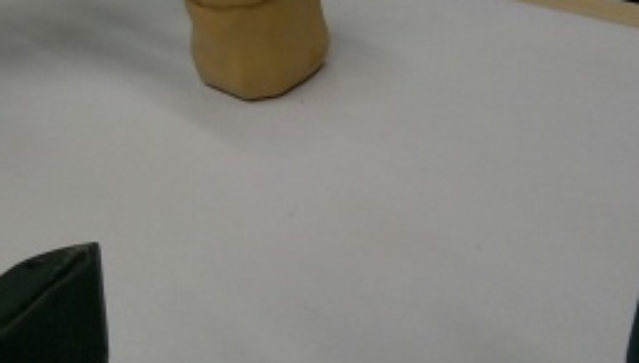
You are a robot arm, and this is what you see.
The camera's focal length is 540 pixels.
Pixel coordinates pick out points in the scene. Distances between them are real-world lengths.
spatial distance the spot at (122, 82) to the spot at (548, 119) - 26.2 cm
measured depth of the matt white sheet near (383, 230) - 23.3 cm
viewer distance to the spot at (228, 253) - 23.0 cm
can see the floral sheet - NO
